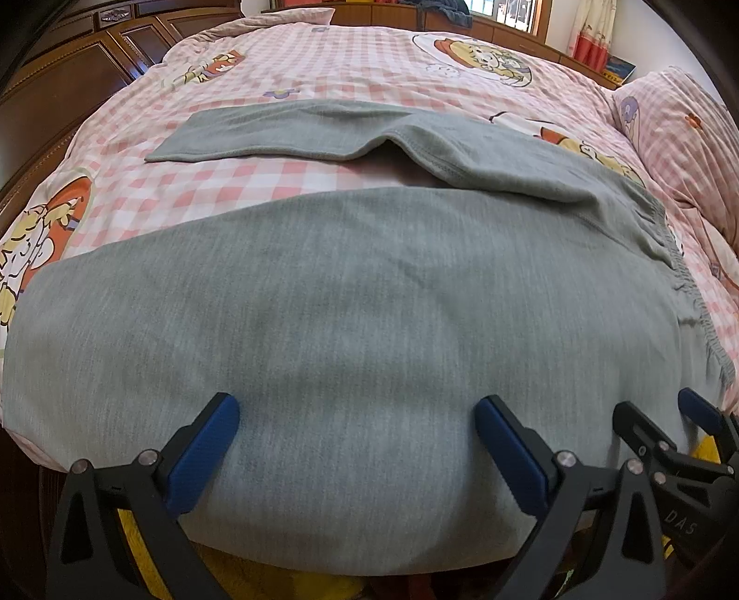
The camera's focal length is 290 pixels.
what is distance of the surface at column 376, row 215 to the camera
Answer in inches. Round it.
6 in

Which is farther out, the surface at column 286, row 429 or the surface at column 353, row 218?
The surface at column 353, row 218

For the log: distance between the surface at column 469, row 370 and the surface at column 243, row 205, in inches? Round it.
6 in

